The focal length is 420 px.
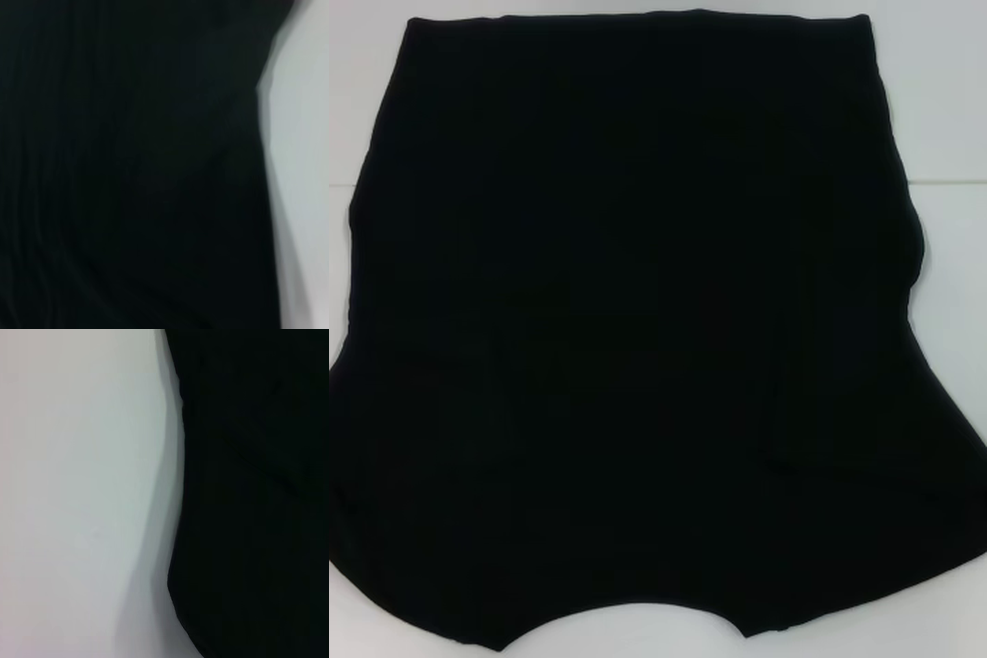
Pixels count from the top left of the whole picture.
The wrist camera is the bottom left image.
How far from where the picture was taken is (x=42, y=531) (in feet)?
0.584

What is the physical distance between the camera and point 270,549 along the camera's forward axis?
0.790 ft

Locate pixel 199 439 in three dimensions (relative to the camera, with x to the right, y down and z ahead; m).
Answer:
(0.020, -0.031, 0.236)

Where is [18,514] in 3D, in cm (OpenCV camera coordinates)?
(-6.0, 0.9, 17.5)

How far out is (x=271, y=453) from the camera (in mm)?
258

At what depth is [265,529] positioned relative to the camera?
244mm

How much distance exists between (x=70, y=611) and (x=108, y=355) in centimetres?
13.1

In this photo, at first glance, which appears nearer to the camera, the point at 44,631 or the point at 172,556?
the point at 44,631

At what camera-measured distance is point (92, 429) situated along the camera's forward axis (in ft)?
0.671

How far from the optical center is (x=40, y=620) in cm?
16.8

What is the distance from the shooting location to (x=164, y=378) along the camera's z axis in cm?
23.8

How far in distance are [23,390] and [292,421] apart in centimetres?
17.3

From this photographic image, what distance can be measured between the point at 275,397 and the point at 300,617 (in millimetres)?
141

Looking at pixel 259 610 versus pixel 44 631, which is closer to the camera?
pixel 44 631

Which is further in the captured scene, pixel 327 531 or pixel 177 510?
pixel 327 531

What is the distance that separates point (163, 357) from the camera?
24.2 cm

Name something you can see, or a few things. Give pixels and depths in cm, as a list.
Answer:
- table [62,493]: 18.7 cm
